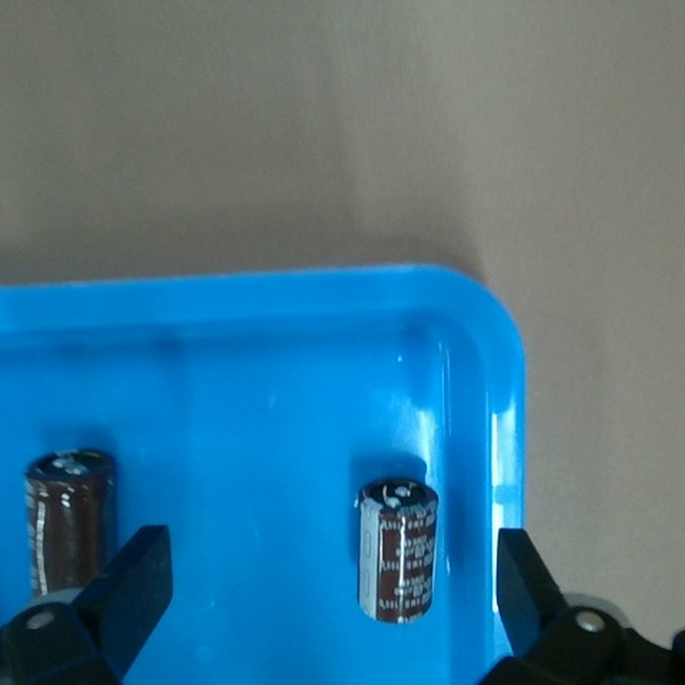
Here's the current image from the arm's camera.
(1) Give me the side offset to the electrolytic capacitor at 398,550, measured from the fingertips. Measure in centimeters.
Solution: Around 2.1cm to the right.
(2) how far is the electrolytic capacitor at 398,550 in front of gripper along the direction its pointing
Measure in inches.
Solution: The electrolytic capacitor at 398,550: 1.2in.
